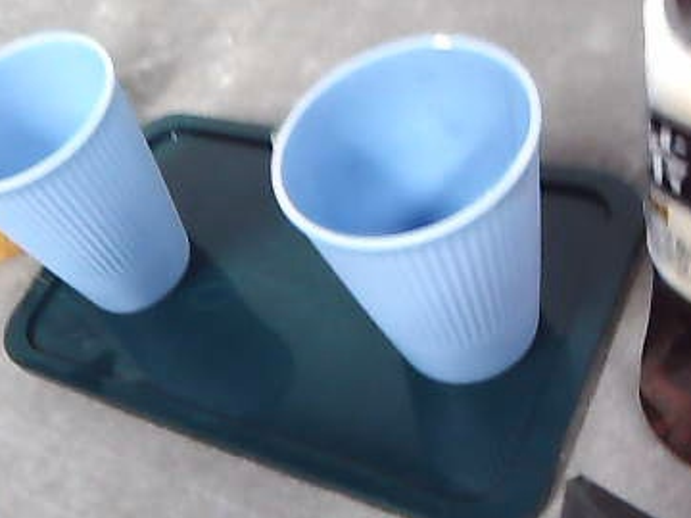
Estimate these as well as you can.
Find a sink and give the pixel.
No sink visible.
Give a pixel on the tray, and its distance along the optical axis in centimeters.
221,361, 37.5 cm
